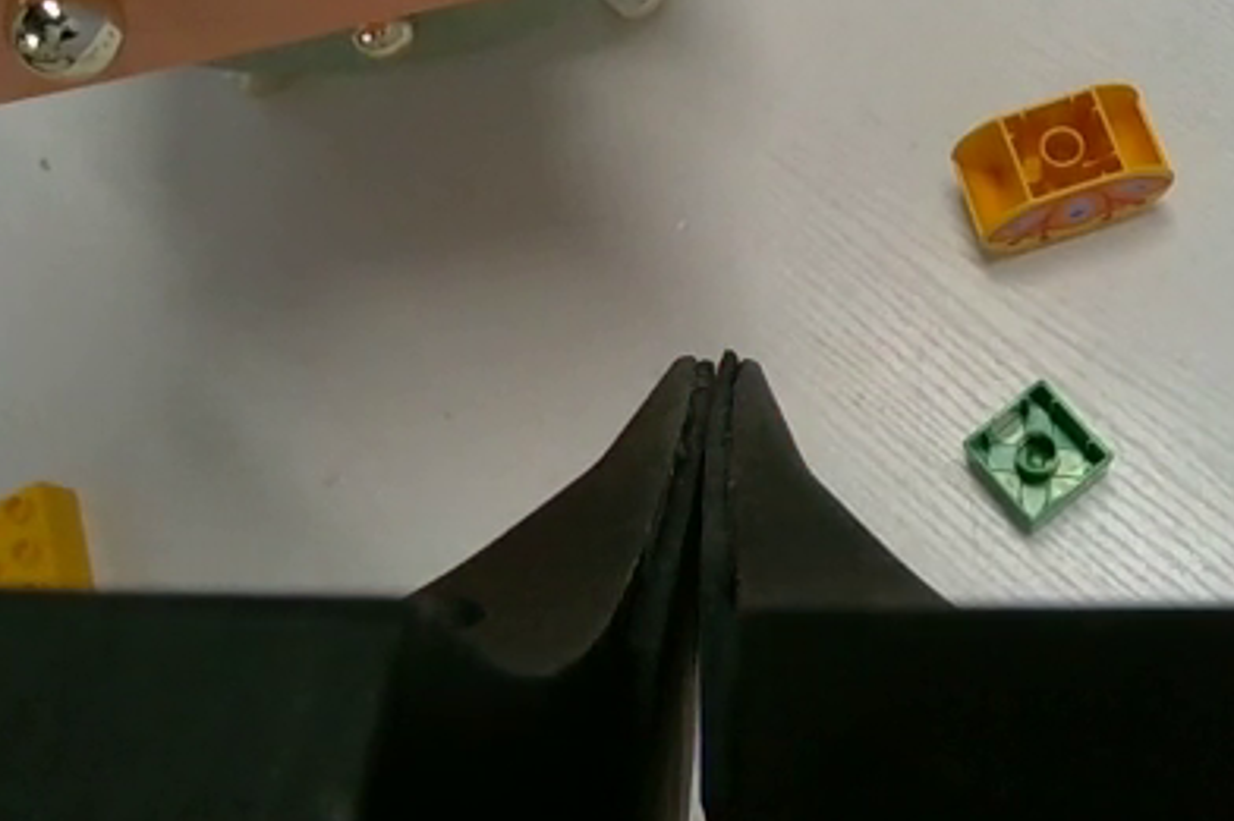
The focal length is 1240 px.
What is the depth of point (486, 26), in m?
0.449
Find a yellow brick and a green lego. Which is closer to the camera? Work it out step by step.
Yellow brick: pixel (23, 542), depth ≈ 42.3 cm
Green lego: pixel (1037, 454), depth ≈ 38.0 cm
Comparison: 38.0 < 42.3
Closer: green lego
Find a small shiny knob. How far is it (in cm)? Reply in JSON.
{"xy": [64, 29], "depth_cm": 25.3}
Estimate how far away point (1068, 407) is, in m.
0.392
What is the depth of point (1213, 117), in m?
0.417
